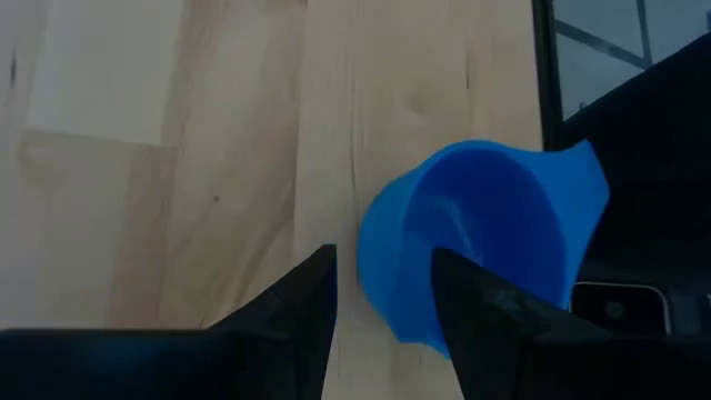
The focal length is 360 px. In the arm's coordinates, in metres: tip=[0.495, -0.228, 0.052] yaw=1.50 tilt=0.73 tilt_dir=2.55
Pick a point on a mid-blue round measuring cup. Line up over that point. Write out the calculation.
Mid-blue round measuring cup: at (502, 203)
Spot straight below the gripper: (337, 276)
Error right in the picture ≈ 0.063 m
Error up in the picture ≈ 0.031 m
Picture right, in the arm's axes = (cos(yaw), sin(yaw)) = (cos(1.50), sin(1.50)) = (0.071, 0.997)
Picture up, in the arm's axes = (-sin(yaw), cos(yaw)) = (-0.997, 0.071)
Move = error right * picture right + error up * picture up = 0.063 * (0.071, 0.997) + 0.031 * (-0.997, 0.071) = (-0.026, 0.065) m
New position = tip + move = (0.495, -0.228) + (-0.026, 0.065) = (0.469, -0.163) m
Distance to move = sqrt((-0.026)^2 + 0.065^2) = 0.070 m
Already lined up (within 0.02 m)? 0.070 >= 0.02, so no
